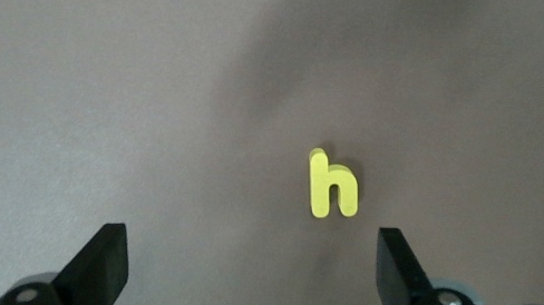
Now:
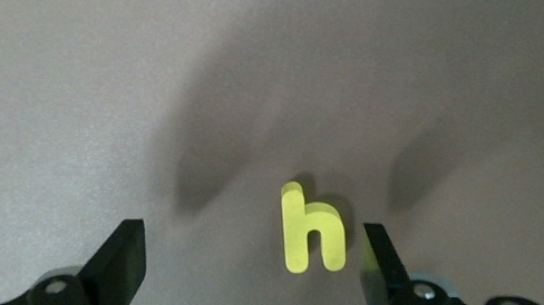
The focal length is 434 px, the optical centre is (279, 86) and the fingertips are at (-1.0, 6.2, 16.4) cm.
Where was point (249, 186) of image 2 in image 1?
[273, 151]
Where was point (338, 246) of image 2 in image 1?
[352, 197]
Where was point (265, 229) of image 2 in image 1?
[293, 184]
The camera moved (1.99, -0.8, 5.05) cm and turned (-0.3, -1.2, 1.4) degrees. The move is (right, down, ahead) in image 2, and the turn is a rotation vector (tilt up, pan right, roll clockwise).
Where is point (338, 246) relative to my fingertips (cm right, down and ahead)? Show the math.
Match in image 1: (352, 197)
Lens distortion: small
With the camera's turn undone = (352, 197) rotated by (0.3, 1.2, -1.4) degrees = (364, 193)
Parallax in y = 193 - 246 = -53 px
Pixels from centre = 193 - 86 = 107 px
Depth = (focal length * move down - pixels from centre * move ahead) / parallax = (434 * (-0.8) - 107 * 5.05) / (-53) = (-347.2 - 540.35) / (-53) = -887.55 / (-53) = 16.7 cm
Right of the camera = (x - centre x) * depth / focal length = (338 - 279) * 16.7 / 434 = 2.3 cm
Down from the camera = (y - centre y) * depth / focal length = (246 - 86) * 16.7 / 434 = 6.2 cm
Offset = (right, down, depth) - fingertips = (2.3, 6.2, 16.7) - (-1.0, 6.2, 16.4) = (3.3, 0.0, 0.3) cm
Between the fingers? maybe
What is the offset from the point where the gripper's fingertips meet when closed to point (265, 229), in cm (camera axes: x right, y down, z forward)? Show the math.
Match in image 1: (293, 184)
Lens distortion: small
With the camera's turn undone = (293, 184) rotated by (0.3, 1.2, -1.4) degrees = (304, 181)
Parallax in y = 181 - 229 = -48 px
Pixels from centre = 181 - 86 = 95 px
Depth = (focal length * move down - pixels from centre * move ahead) / parallax = (434 * (-0.8) - 95 * 5.05) / (-48) = (-347.2 - 479.75) / (-48) = -826.95 / (-48) = 17.2 cm
Right of the camera = (x - centre x) * depth / focal length = (265 - 279) * 17.2 / 434 = -0.6 cm
Down from the camera = (y - centre y) * depth / focal length = (229 - 86) * 17.2 / 434 = 5.7 cm
Offset = (right, down, depth) - fingertips = (-0.6, 5.7, 17.2) - (-1.0, 6.2, 16.4) = (0.4, -0.5, 0.8) cm
Between the fingers? maybe
